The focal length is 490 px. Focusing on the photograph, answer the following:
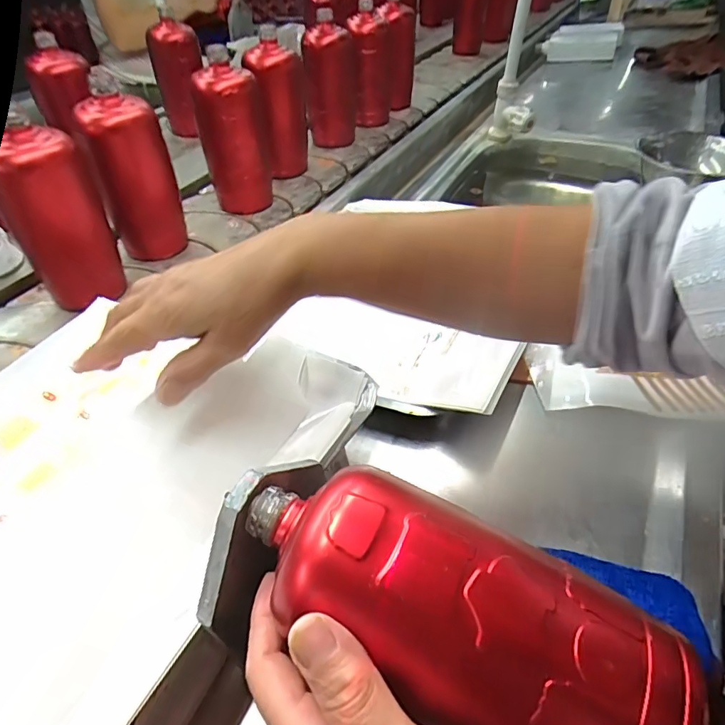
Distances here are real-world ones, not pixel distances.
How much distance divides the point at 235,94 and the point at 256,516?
0.55m

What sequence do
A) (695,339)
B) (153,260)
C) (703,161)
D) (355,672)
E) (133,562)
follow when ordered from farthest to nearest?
(703,161), (153,260), (133,562), (695,339), (355,672)

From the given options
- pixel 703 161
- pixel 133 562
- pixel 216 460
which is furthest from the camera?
pixel 703 161

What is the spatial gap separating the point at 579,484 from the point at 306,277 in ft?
0.85

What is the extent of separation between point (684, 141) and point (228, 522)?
2.779 ft

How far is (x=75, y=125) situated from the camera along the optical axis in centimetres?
51.1

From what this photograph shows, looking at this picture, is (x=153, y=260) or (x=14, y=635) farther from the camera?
(x=153, y=260)

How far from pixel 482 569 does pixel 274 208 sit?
0.63 m

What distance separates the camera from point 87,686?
0.765 feet

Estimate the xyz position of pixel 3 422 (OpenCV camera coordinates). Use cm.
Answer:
(-26.8, 4.6, 37.3)

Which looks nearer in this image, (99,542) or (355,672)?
(355,672)

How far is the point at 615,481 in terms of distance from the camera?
0.36m

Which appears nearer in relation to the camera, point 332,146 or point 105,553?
point 105,553

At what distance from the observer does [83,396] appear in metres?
0.40

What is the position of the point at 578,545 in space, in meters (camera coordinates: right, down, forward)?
(0.149, 0.126, 0.330)

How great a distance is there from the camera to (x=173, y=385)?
0.29 m

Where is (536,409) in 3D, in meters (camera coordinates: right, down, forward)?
(0.152, 0.041, 0.420)

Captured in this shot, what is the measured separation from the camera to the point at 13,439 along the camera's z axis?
366 millimetres

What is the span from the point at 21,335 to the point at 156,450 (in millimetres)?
303

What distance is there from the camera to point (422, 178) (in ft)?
3.05

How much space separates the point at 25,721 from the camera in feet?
0.73

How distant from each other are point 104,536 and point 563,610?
0.25 meters

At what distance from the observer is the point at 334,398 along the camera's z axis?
0.37 m
